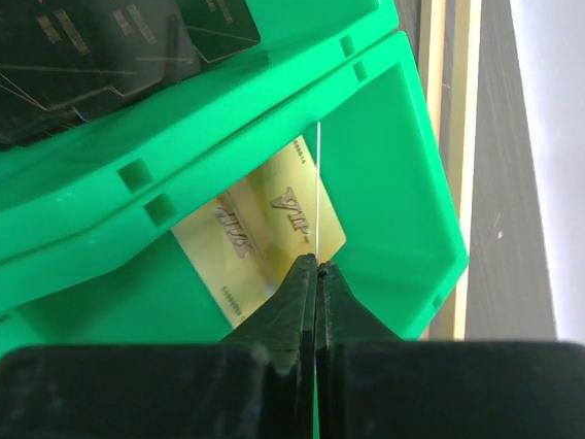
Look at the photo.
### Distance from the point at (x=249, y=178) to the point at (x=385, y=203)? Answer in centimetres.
6.9cm

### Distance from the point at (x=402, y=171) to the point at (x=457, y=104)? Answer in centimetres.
11.6cm

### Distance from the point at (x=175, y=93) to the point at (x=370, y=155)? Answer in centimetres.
9.3cm

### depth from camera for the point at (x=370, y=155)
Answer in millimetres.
210mm

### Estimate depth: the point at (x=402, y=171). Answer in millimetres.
203mm

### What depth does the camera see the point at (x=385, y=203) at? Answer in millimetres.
223mm

